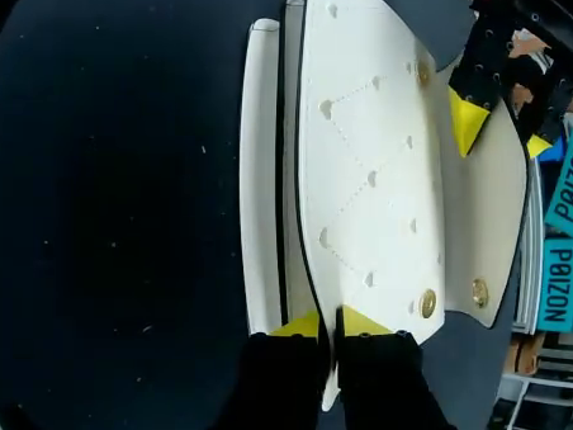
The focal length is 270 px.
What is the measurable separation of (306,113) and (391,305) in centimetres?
10.5

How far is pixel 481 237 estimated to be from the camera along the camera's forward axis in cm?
13.8

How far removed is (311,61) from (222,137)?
58 millimetres

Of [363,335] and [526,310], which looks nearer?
[363,335]

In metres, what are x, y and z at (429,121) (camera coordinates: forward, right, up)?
(0.150, 0.092, 0.062)

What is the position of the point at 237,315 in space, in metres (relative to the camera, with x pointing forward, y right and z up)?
(0.127, -0.026, -0.050)

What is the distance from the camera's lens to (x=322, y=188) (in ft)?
0.330

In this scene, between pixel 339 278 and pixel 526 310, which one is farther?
pixel 526 310

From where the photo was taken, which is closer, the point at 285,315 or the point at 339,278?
the point at 339,278

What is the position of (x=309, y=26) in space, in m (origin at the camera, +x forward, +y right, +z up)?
(0.090, 0.006, 0.077)

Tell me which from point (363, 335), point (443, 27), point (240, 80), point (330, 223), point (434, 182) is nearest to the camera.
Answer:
point (363, 335)

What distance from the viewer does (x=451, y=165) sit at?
0.154 m

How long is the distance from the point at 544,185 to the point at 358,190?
984mm

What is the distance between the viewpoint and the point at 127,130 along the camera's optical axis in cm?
10.6

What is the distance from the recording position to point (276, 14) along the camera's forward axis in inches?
5.63

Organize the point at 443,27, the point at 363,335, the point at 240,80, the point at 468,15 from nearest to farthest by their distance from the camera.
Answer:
the point at 363,335 → the point at 240,80 → the point at 443,27 → the point at 468,15

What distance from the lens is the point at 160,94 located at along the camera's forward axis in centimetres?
11.3

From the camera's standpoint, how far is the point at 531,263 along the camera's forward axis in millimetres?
608

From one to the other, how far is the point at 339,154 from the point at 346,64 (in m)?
0.043

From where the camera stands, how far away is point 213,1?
0.122 metres

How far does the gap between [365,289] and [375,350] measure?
49 millimetres

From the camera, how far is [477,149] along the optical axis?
0.131 m

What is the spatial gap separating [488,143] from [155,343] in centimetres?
20.9
